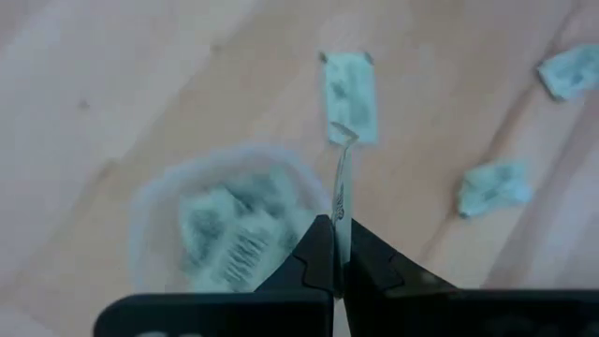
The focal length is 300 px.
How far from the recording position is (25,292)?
0.164 m

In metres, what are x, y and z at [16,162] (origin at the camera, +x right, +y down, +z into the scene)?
(-0.161, -0.005, 0.169)

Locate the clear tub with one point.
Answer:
(225,233)

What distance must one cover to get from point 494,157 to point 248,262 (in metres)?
0.184

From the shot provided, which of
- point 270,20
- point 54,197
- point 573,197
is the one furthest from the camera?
point 573,197

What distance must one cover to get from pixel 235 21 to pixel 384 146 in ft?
0.418

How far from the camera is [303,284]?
0.060 meters

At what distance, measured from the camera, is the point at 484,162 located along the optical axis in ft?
0.697

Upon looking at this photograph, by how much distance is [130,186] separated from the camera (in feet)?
0.580

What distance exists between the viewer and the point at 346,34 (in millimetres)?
206

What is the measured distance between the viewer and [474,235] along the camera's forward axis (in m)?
0.206

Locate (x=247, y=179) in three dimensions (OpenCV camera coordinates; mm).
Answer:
(-32, 4, 181)

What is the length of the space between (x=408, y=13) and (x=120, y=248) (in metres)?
0.243

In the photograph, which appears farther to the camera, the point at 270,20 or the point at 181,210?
the point at 270,20

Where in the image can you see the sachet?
[342,211]

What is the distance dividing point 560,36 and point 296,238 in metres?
0.256

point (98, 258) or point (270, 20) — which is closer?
point (98, 258)

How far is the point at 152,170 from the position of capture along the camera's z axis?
180 mm

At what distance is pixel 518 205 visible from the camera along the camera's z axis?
21.3cm
